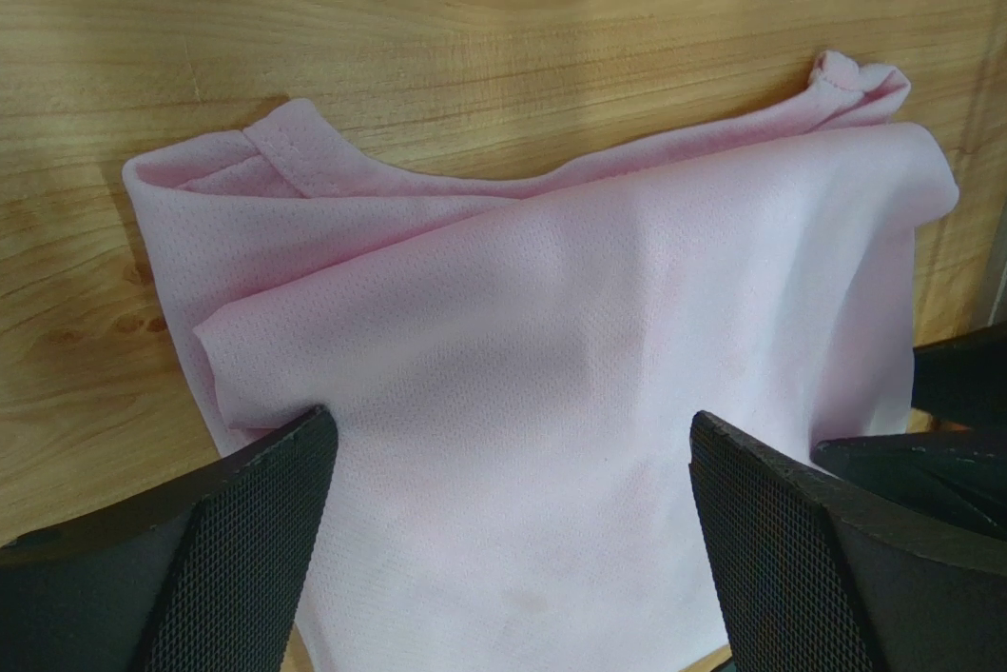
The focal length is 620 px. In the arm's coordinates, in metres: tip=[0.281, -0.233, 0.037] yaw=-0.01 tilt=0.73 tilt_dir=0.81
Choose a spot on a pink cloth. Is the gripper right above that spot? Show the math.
Pink cloth: pixel (511, 320)
Spot straight below the gripper: (470, 395)
Offset right in the image ≈ 0.012 m
Offset up in the image ≈ 0.020 m
Image right, in the arm's axes = (cos(yaw), sin(yaw)) = (cos(-0.01), sin(-0.01)) = (1.000, -0.010)
Image up, in the arm's axes = (-sin(yaw), cos(yaw)) = (0.010, 1.000)
Move = offset right × image right + offset up × image up = 0.012 × (1.000, -0.010) + 0.020 × (0.010, 1.000) = (0.012, 0.020) m
Target = tip + move = (0.281, -0.233) + (0.012, 0.020) = (0.293, -0.213) m
Distance to move = √(0.012² + 0.020²) = 0.023 m
Lined up (within 0.02 m)? 0.023 ≥ 0.02, so no
